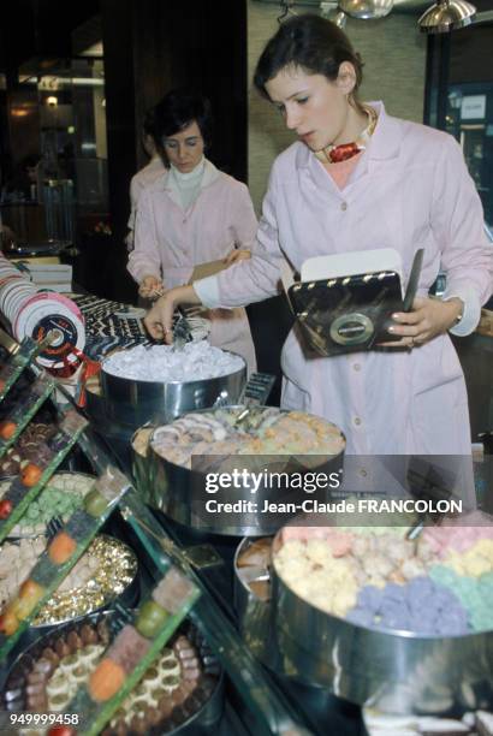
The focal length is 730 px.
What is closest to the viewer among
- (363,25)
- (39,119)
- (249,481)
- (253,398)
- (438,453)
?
(249,481)

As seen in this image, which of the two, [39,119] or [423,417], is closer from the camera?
[423,417]

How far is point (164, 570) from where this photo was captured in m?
1.04

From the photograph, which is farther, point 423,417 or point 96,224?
point 96,224

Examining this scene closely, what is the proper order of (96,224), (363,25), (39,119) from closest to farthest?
(363,25)
(96,224)
(39,119)

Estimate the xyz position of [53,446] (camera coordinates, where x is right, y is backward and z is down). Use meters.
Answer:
(-0.41, -1.54, 0.17)

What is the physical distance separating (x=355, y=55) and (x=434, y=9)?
303 centimetres

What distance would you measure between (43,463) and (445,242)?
1.28m

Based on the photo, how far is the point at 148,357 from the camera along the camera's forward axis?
2090 millimetres

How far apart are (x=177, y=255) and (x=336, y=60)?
2136 mm

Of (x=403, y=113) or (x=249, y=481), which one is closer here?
(x=249, y=481)

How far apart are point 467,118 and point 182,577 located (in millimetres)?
7620

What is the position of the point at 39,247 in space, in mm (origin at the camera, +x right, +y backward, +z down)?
(-1626, -5688, -947)

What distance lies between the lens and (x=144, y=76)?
22.8 ft

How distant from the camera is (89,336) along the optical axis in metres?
2.66

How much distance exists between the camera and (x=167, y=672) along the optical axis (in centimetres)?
128

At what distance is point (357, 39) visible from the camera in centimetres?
710

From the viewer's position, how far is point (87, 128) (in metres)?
13.3

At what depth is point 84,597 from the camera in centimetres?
151

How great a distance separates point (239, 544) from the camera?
129 cm

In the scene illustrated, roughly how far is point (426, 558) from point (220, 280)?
140 cm

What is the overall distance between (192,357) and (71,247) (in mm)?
5872

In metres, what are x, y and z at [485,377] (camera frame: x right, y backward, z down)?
(1.56, -4.74, 0.06)
